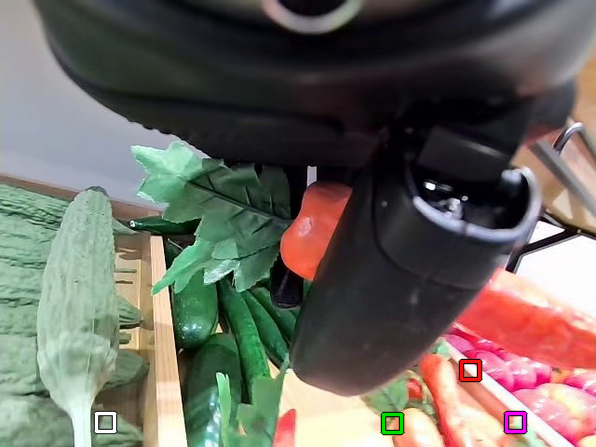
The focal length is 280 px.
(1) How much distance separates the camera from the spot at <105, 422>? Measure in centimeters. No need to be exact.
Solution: 16
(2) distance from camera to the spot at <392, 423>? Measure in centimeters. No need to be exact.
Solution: 30
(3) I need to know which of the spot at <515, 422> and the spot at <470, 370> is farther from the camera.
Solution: spot at <470, 370>
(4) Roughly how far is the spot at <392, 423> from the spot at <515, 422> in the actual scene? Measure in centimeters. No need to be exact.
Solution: 16
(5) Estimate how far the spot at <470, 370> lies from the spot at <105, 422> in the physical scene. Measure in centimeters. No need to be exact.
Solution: 42
